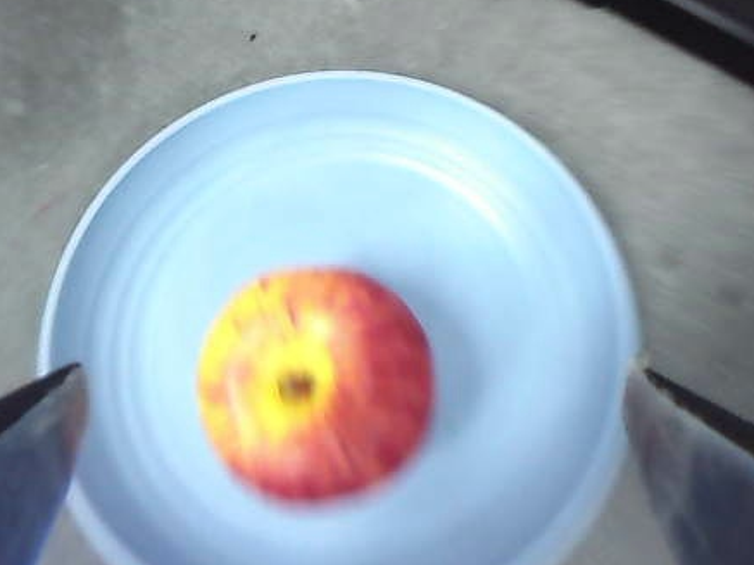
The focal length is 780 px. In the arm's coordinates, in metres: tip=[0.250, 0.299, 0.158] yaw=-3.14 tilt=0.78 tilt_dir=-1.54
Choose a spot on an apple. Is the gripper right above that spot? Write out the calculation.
Apple: pixel (314, 382)
Where the gripper would land: (368, 454)
Error right in the picture ~ -0.015 m
Error up in the picture ~ 0.018 m
Picture right, in the arm's axes = (cos(yaw), sin(yaw)) = (cos(-3.14), sin(-3.14)) = (-1.000, -0.002)
Picture up, in the arm's axes = (-sin(yaw), cos(yaw)) = (0.002, -1.000)
Move = error right * picture right + error up * picture up = -0.015 * (-1.000, -0.002) + 0.018 * (0.002, -1.000) = (0.015, -0.018) m
Target = tip + move = (0.250, 0.299) + (0.015, -0.018) = (0.265, 0.281) m
Length of the move = sqrt(0.015**2 + (-0.018)**2) = 0.023 m
Lined up (within 0.02 m)? 0.023 >= 0.02, so no
